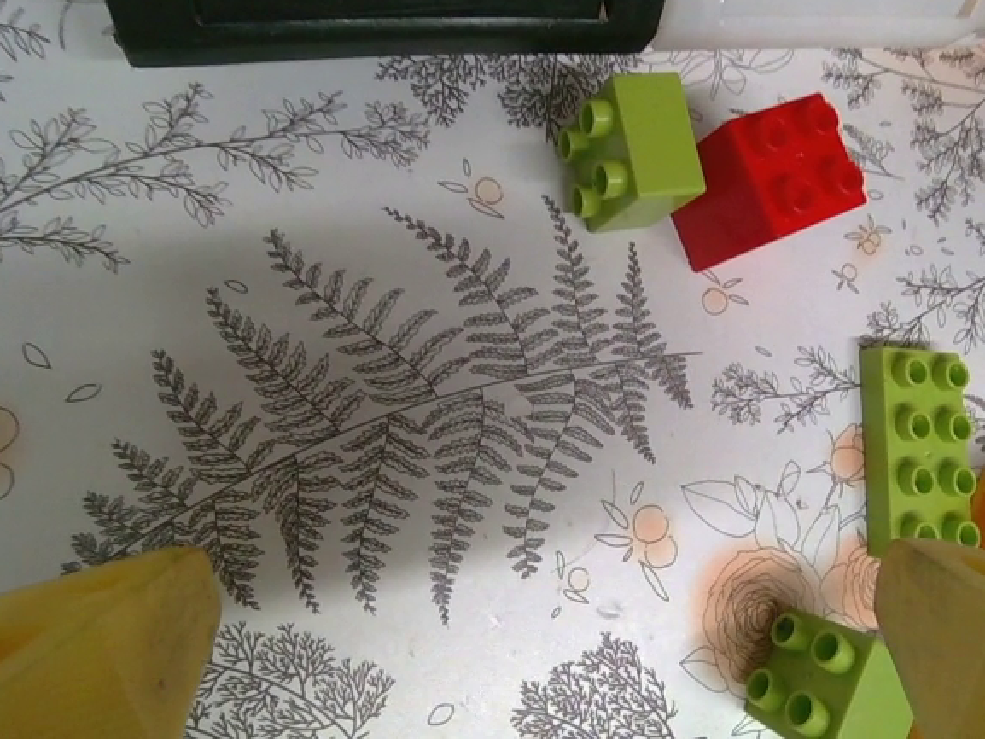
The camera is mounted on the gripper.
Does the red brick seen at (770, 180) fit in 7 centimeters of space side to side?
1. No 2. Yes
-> 2.
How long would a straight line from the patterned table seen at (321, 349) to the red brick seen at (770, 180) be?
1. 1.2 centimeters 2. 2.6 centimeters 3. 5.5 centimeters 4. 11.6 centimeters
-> 4.
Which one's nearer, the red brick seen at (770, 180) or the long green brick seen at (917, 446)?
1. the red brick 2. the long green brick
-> 1.
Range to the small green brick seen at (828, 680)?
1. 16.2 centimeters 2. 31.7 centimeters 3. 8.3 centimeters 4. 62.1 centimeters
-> 1.
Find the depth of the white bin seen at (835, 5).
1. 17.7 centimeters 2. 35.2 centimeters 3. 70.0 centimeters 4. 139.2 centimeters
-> 1.
